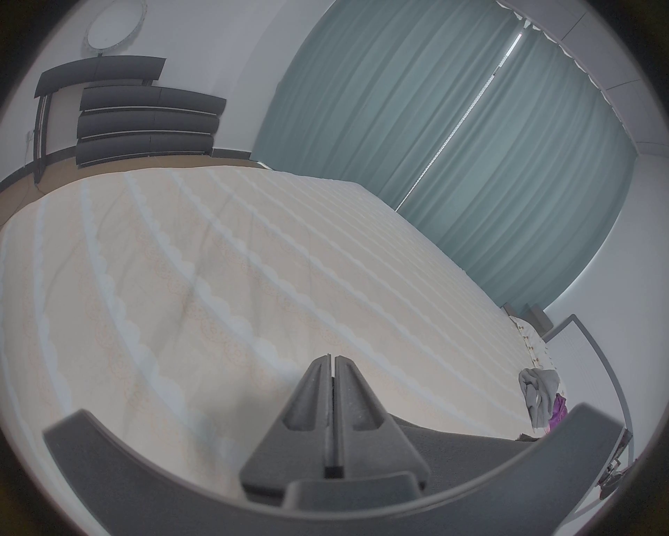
Q: Give me the depth of the point at (269, 154). Give it in feet. A rough figure will do.
A: approximately 5 ft
Q: Is the point at (329, 110) less than 2 ft away from where the picture was taken?
A: no
Q: What depth does the camera see the point at (474, 256) at in feet? A rough figure will do.
A: approximately 4 ft
